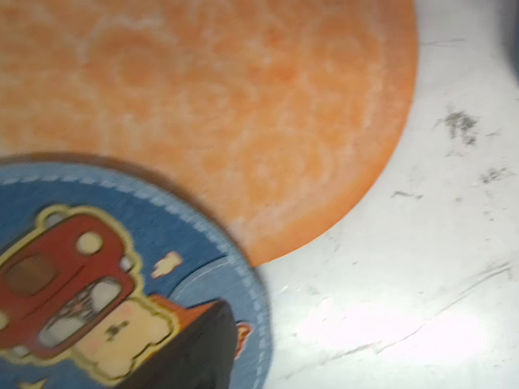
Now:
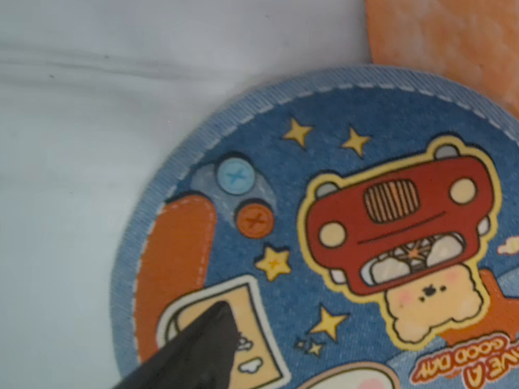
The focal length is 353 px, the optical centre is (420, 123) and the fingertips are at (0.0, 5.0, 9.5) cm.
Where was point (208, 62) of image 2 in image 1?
out of view
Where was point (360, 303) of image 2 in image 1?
[54, 364]
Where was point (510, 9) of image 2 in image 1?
[68, 84]
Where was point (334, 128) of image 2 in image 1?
out of view
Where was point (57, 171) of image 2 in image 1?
out of view
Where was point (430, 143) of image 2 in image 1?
[36, 218]
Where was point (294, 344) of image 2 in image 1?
out of view
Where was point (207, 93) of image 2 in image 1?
out of view
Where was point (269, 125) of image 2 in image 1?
out of view
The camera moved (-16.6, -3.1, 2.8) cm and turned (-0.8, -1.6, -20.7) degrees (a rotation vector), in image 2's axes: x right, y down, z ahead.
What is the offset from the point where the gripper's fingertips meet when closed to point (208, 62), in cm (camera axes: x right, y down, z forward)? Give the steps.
In image 1: out of view, so can't triangulate
Depth ≈ 11.7 cm
Right of the camera = (x - centre x) × depth / focal length = (208 - 420) × 11.7 / 353 = -7.0 cm
Down from the camera = (y - centre y) × depth / focal length = (62 - 123) × 11.7 / 353 = -2.0 cm
From the fingertips = (right, down, depth) - fingertips = (-7.0, -2.0, 11.7) - (0.0, 5.0, 9.5) = (-7.0, -7.0, 2.2) cm
Between the fingers? no
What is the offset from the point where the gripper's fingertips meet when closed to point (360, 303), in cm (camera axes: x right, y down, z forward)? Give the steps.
In image 1: (54, 364)
Lens distortion: small
Without the rotation = (54, 364) rotated by (0.8, 1.6, 20.7) degrees = (18, 213)
Disparity in x = 18 - 360 = -342 px
Pixels from centre = 18 - 420 = -402 px
Depth = (focal length × move right - pixels from centre × move ahead) / disparity = (353 × (-16.6) - (-402) × 2.8) / (-342) = (-5859.8 - (-1125.6)) / (-342) = -4734.2 / (-342) = 13.8 cm
Right of the camera ≈ -2.4 cm
Down from the camera ≈ 6.6 cm
From the fingertips = (right, down, depth) - fingertips = (-2.4, 6.6, 13.8) - (0.0, 5.0, 9.5) = (-2.4, 1.6, 4.3) cm
Between the fingers? no
